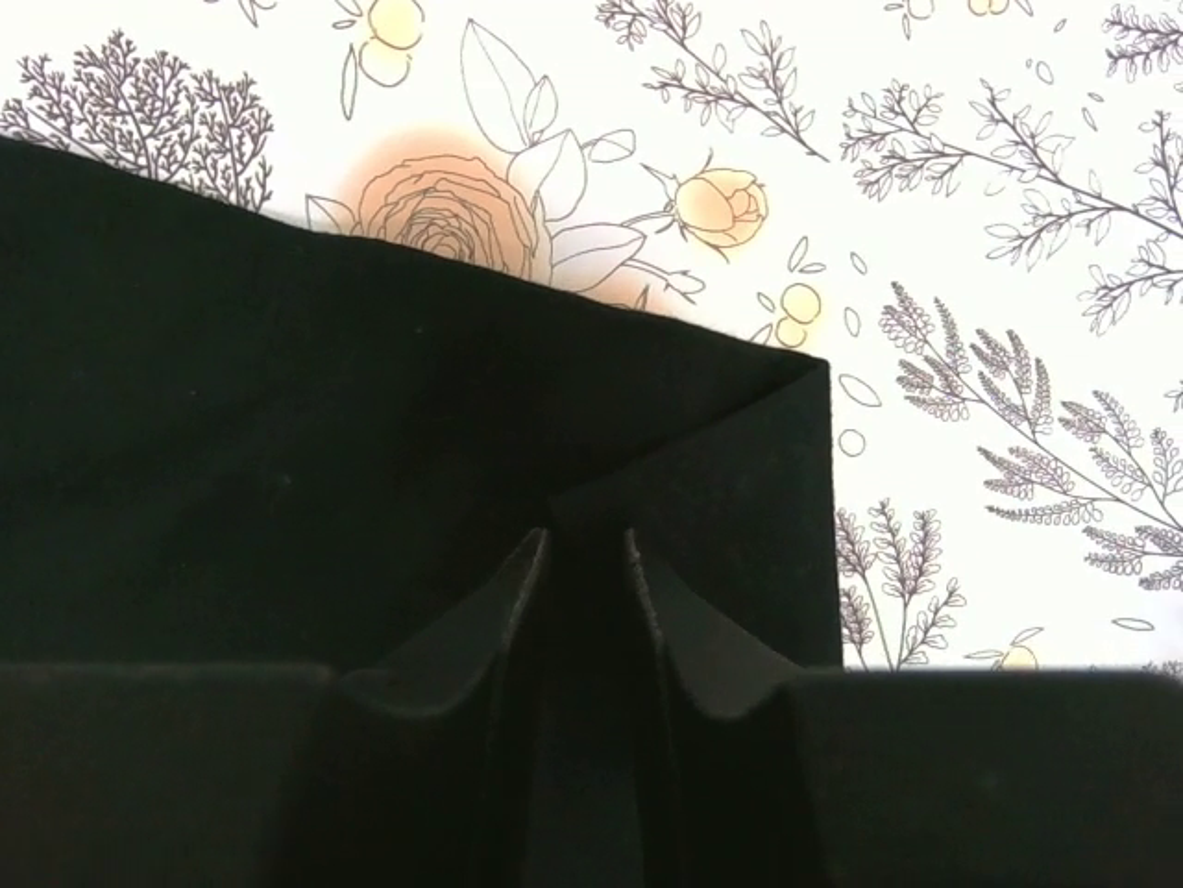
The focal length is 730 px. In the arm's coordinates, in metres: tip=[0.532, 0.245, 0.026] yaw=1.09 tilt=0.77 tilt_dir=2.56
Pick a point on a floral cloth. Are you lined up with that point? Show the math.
Floral cloth: at (917, 193)
Going straight down, the gripper lands at: (584, 544)
Gap right in the picture ~ 0.070 m
Gap up in the picture ~ 0.073 m
Picture right, in the arm's axes = (cos(yaw), sin(yaw)) = (cos(1.09), sin(1.09)) = (0.462, 0.887)
Picture up, in the arm's axes = (-sin(yaw), cos(yaw)) = (-0.887, 0.462)
Move = gap right * picture right + gap up * picture up = 0.070 * (0.462, 0.887) + 0.073 * (-0.887, 0.462) = (-0.032, 0.096) m
Target = tip + move = (0.532, 0.245) + (-0.032, 0.096) = (0.500, 0.341) m
Distance to move = sqrt((-0.032)**2 + 0.096**2) = 0.101 m
Lined up (within 0.02 m)? 0.101 >= 0.02, so no
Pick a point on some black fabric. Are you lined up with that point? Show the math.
Black fabric: at (281, 439)
Going straight down, the gripper lands at: (584, 544)
Gap right in the picture ~ -0.060 m
Gap up in the picture ~ 0.022 m
Picture right, in the arm's axes = (cos(yaw), sin(yaw)) = (cos(1.09), sin(1.09)) = (0.462, 0.887)
Picture up, in the arm's axes = (-sin(yaw), cos(yaw)) = (-0.887, 0.462)
Move = gap right * picture right + gap up * picture up = -0.060 * (0.462, 0.887) + 0.022 * (-0.887, 0.462) = (-0.047, -0.043) m
Target = tip + move = (0.532, 0.245) + (-0.047, -0.043) = (0.485, 0.202) m
Distance to move = sqrt((-0.047)**2 + (-0.043)**2) = 0.064 m
Lined up (within 0.02 m)? 0.064 >= 0.02, so no
